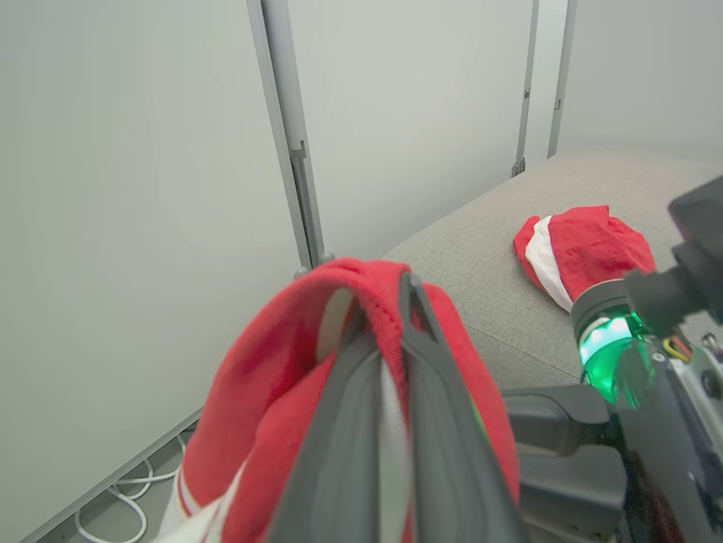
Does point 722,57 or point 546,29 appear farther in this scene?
point 546,29

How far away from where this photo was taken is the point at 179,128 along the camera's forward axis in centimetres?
57.9

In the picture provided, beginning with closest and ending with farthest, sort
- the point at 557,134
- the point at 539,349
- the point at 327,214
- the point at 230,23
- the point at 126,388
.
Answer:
the point at 539,349 → the point at 230,23 → the point at 126,388 → the point at 327,214 → the point at 557,134

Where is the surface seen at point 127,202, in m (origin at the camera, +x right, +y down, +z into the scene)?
(-0.336, -0.100, 0.561)

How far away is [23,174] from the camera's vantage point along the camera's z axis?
468 millimetres

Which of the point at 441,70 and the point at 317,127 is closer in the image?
the point at 317,127

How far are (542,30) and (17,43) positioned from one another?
1471mm

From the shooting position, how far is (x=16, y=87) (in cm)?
43.7

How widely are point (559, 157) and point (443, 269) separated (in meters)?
0.728

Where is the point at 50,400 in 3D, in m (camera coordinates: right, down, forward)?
(-0.443, 0.185, 0.563)

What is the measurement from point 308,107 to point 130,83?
1.002 ft

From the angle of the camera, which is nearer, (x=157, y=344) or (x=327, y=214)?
(x=157, y=344)

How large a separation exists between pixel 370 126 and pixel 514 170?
3.032 feet

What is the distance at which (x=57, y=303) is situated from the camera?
536 mm

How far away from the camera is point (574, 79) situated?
125.0cm

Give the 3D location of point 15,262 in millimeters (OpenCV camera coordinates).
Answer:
(-430, -12, 489)

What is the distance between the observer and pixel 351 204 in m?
0.901

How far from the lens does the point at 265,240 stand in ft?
2.478

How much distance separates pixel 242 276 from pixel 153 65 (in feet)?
1.216

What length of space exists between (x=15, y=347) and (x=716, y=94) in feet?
5.569

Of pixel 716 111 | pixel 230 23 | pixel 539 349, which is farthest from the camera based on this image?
pixel 716 111

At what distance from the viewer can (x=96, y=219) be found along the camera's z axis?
54.0 centimetres

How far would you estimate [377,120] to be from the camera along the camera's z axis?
0.869 meters
